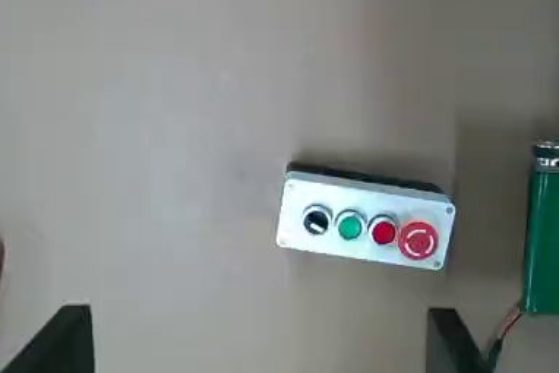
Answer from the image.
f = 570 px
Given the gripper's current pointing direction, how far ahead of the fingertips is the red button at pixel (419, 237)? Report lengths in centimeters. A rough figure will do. Something like 38 cm.
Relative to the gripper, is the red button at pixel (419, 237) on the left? No
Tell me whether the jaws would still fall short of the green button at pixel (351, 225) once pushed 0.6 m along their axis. No
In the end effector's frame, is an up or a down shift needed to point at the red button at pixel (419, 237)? In the tool frame, the vertical direction toward the red button at pixel (419, 237) is down.
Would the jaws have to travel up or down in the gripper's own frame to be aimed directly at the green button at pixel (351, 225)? To aim directly at the green button at pixel (351, 225), the end effector must shift, in its own frame, down.
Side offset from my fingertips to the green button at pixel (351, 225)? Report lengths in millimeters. 58 mm to the right to line up with the green button at pixel (351, 225).
